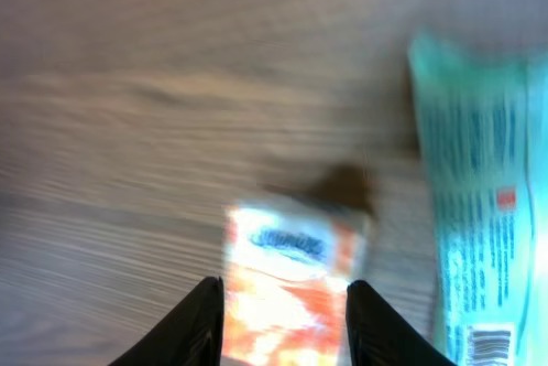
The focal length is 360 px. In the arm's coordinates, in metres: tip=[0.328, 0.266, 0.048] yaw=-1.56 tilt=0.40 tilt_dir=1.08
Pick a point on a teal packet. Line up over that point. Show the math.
Teal packet: at (545, 305)
Spot straight below the gripper: (337, 220)
Error right in the picture ≈ 0.074 m
Error up in the picture ≈ -0.018 m
Picture right, in the arm's axes = (cos(yaw), sin(yaw)) = (cos(-1.56), sin(-1.56)) = (0.011, -1.000)
Picture up, in the arm's axes = (-sin(yaw), cos(yaw)) = (1.000, 0.011)
Move = error right · picture right + error up · picture up = 0.074 · (0.011, -1.000) + (-0.018) · (1.000, 0.011) = (-0.017, -0.074) m
Goal = tip + move = (0.328, 0.266) + (-0.017, -0.074) = (0.311, 0.192) m
Distance to move = √((-0.017)² + (-0.074)²) = 0.076 m
Lined up before the move (within 0.02 m)? 0.076 ≥ 0.02, so no
